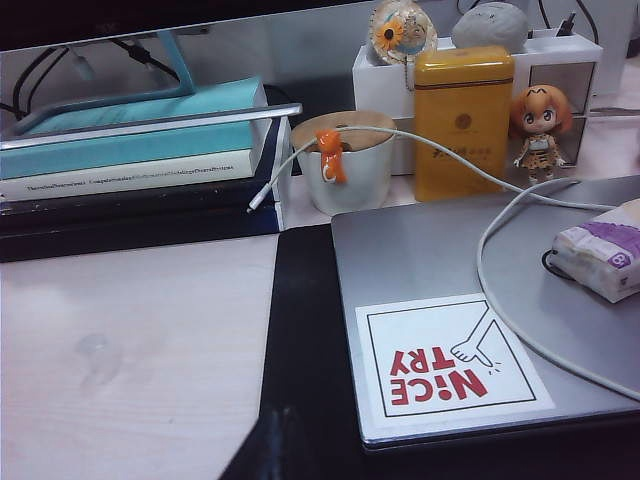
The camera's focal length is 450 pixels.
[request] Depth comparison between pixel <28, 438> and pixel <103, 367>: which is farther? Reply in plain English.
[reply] Of the two, pixel <28, 438> and pixel <103, 367>, the farther is pixel <103, 367>.
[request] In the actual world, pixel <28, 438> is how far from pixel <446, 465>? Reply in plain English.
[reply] Going straight from pixel <28, 438> to pixel <446, 465> covers 24.2 cm.
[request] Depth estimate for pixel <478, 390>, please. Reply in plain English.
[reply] The camera sees pixel <478, 390> at a depth of 23.9 cm.
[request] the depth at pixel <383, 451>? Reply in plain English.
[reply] The estimated depth of pixel <383, 451> from the camera is 22.5 cm.
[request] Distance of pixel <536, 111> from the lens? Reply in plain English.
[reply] The camera sees pixel <536, 111> at a depth of 41.3 cm.
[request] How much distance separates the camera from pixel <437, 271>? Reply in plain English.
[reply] Pixel <437, 271> is at a depth of 32.4 cm.
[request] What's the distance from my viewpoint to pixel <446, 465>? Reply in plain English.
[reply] In camera coordinates, pixel <446, 465> has a depth of 22.4 cm.
